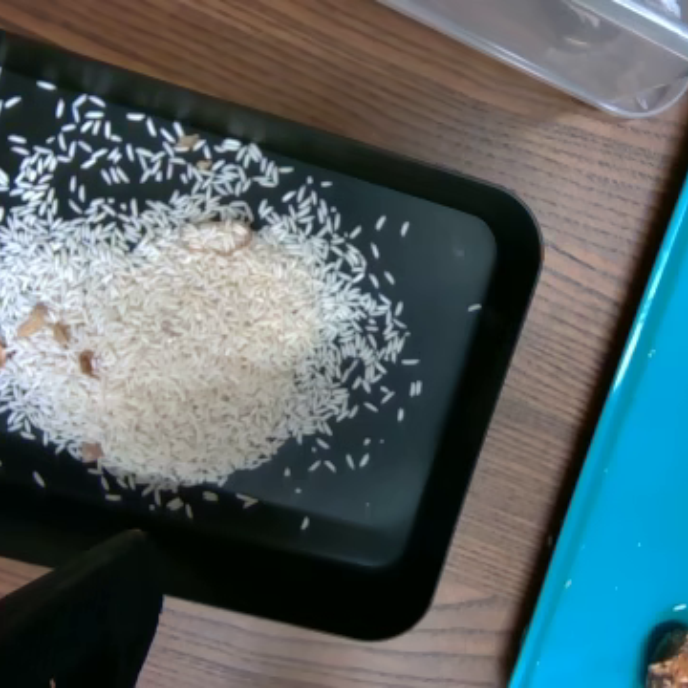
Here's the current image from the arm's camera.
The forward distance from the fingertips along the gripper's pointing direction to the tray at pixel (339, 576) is 13.4 cm.
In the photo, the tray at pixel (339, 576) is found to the left of the gripper.
